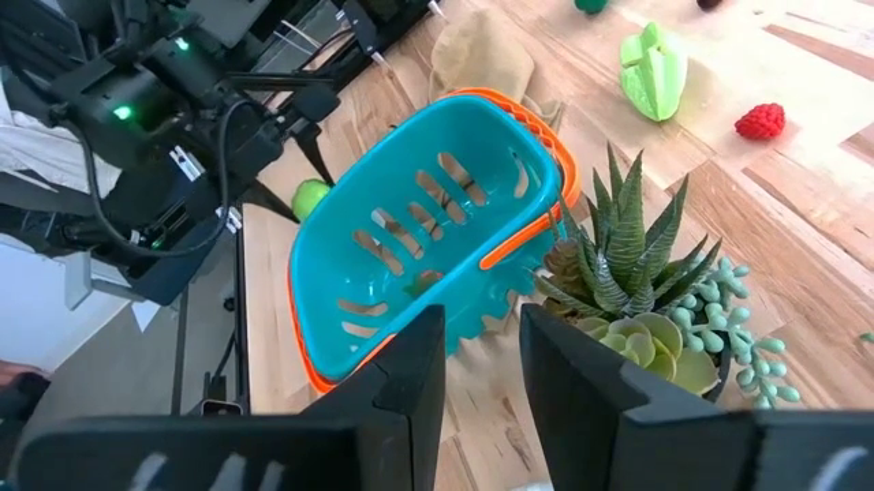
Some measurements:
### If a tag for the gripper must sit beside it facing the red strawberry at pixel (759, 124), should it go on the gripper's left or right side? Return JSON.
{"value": "right"}

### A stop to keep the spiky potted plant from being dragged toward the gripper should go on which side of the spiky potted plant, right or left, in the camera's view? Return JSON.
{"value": "left"}

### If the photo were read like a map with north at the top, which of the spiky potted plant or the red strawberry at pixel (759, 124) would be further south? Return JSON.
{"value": "the spiky potted plant"}

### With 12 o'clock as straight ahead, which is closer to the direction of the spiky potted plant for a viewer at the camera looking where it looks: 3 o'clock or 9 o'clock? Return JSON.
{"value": "3 o'clock"}

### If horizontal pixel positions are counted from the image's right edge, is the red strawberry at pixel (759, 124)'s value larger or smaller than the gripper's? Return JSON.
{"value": "smaller"}

